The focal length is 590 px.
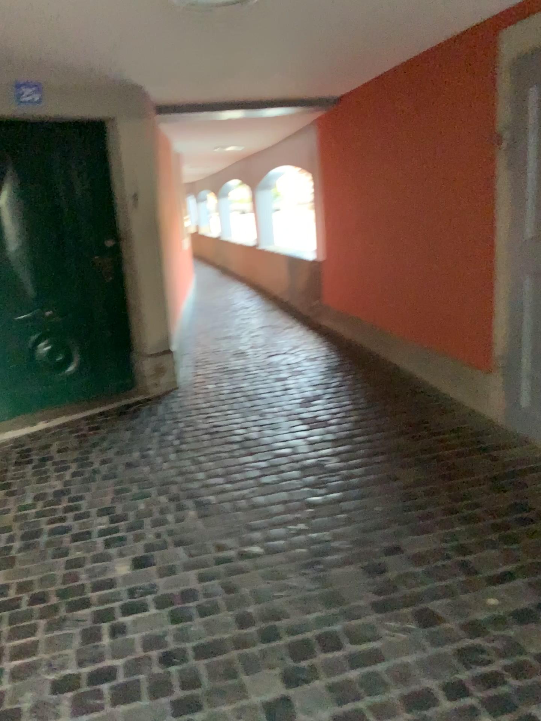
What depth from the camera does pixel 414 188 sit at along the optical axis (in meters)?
3.96

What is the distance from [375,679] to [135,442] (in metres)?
2.14

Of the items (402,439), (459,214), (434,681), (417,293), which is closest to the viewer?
(434,681)

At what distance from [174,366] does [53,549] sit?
8.20ft

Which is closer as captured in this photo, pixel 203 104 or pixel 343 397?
pixel 343 397

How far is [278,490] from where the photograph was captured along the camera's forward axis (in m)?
2.77

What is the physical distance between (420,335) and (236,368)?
1.44 metres

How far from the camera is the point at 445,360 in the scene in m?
3.87

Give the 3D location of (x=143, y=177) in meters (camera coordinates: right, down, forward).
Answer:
(-0.87, -1.21, 4.11)

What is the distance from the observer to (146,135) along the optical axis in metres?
4.14

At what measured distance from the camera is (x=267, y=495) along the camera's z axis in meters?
2.73

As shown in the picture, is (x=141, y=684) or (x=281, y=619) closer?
(x=141, y=684)

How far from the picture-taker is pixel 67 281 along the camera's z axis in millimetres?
4012

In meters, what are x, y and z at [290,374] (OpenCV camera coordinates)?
(0.16, 0.17, 4.45)

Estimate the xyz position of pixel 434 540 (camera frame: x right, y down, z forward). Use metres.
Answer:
(0.64, 0.73, 2.29)

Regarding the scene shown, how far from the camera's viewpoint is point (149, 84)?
3879mm

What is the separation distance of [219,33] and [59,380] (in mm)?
2460

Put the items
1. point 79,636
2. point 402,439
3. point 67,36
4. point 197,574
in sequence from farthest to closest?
point 402,439
point 67,36
point 197,574
point 79,636

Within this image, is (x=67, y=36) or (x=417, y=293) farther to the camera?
(x=417, y=293)

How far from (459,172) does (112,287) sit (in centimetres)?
242

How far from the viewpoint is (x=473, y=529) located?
2348 millimetres

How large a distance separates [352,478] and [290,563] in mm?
715

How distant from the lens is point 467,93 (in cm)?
326
